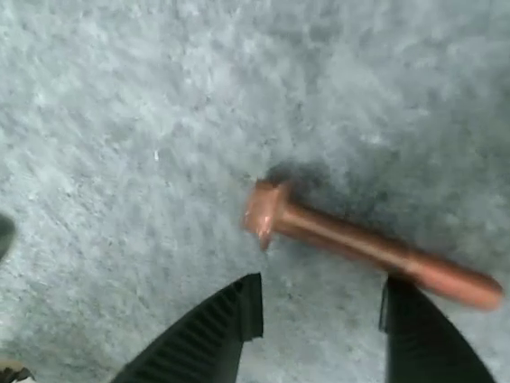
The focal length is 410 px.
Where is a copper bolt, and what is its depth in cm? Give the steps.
Position in the image: (359, 245)
Endpoints: (246, 207), (486, 274)
Size in pixels = √((486 - 246)² + (274 - 207)²) = 249 px
Real size ≈ 7.1 cm
Distance = focal length × real size / size in pixels = 410 × 7.1 / 249 = 11.7 cm
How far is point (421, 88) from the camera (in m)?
0.094
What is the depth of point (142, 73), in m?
0.107
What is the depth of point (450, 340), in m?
0.089
